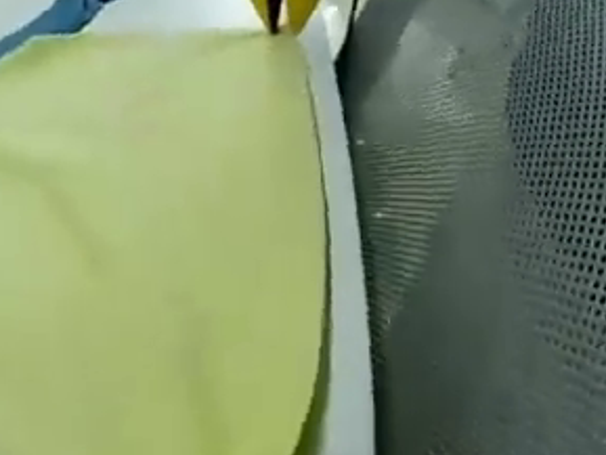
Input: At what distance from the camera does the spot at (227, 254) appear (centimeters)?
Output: 18.1 centimeters
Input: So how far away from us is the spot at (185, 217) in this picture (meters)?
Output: 0.193 meters
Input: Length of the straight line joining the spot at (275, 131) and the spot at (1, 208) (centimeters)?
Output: 15.3 centimeters
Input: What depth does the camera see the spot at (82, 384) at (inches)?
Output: 5.1 inches
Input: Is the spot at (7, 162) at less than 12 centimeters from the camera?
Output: no
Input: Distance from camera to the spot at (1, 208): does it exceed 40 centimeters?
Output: no
